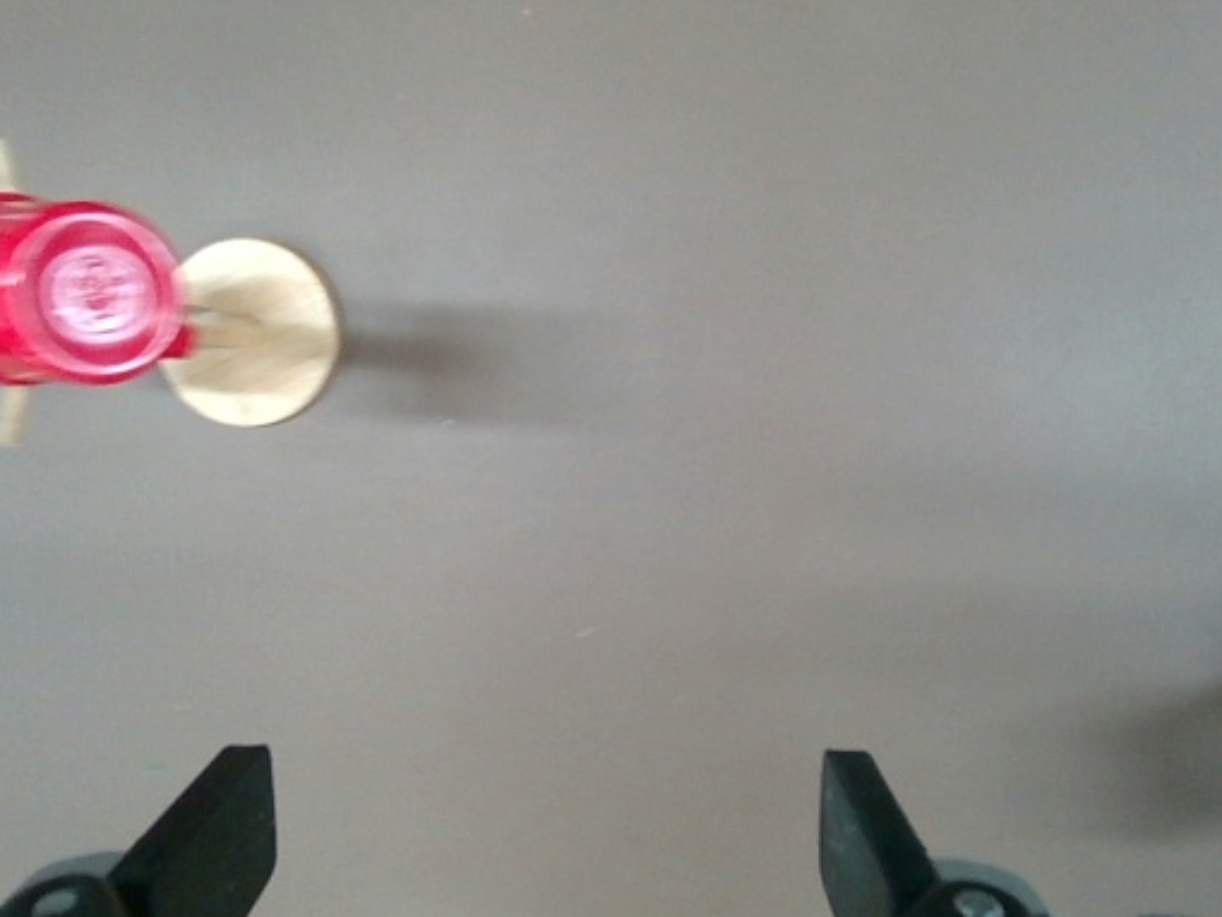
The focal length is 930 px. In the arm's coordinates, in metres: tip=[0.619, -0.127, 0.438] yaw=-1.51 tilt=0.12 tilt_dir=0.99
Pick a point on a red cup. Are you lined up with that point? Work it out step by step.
Red cup: at (39, 291)
Where the gripper would land: (659, 540)
Gap right in the image ≈ -0.196 m
Gap up in the image ≈ 0.119 m
Image right, in the arm's axes = (cos(yaw), sin(yaw)) = (cos(-1.51), sin(-1.51)) = (0.061, -0.998)
Image up, in the arm's axes = (-sin(yaw), cos(yaw)) = (0.998, 0.061)
Move = gap right × image right + gap up × image up = -0.196 × (0.061, -0.998) + 0.119 × (0.998, 0.061) = (0.107, 0.203) m
Goal = tip + move = (0.619, -0.127) + (0.107, 0.203) = (0.726, 0.076) m
Length of the move = √(0.107² + 0.203²) = 0.229 m
Lined up (within 0.02 m)? 0.229 ≥ 0.02, so no
